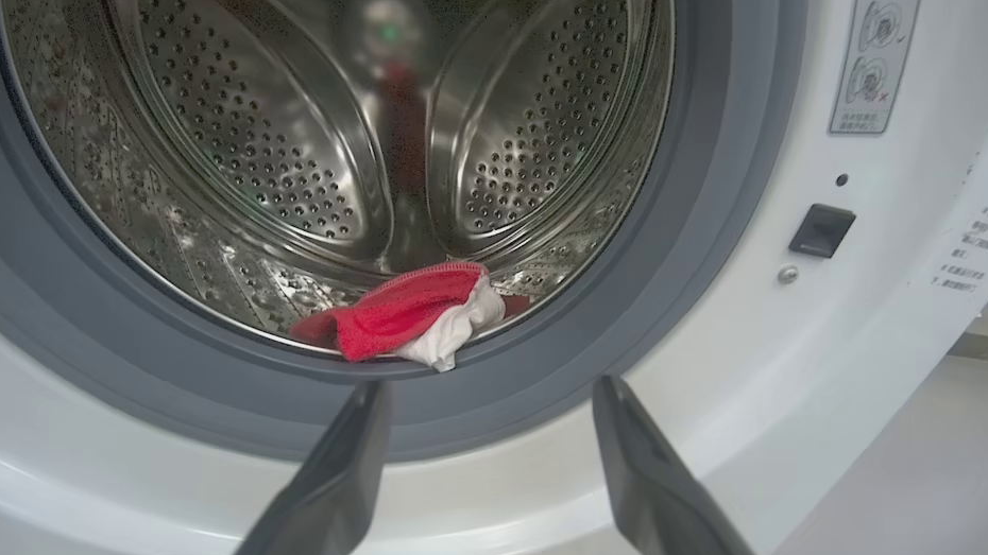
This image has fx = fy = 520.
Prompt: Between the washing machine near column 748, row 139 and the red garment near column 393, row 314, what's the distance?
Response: 20.0 centimetres.

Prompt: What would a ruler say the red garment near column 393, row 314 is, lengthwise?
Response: 10.3 centimetres.

